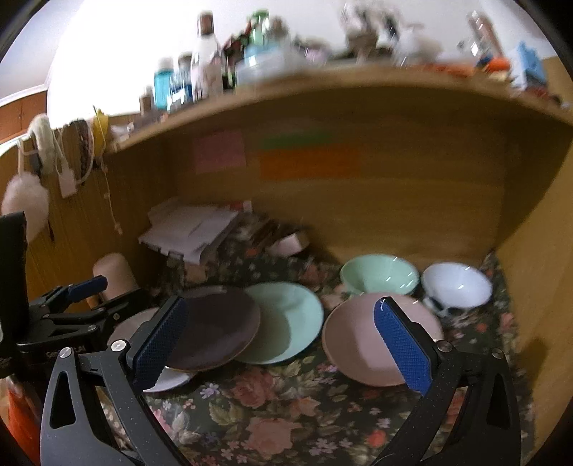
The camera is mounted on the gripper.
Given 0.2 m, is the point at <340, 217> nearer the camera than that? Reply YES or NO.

NO

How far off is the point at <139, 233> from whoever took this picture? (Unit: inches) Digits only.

17.4

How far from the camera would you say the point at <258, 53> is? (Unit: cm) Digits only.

15.3

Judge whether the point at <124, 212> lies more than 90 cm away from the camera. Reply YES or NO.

NO

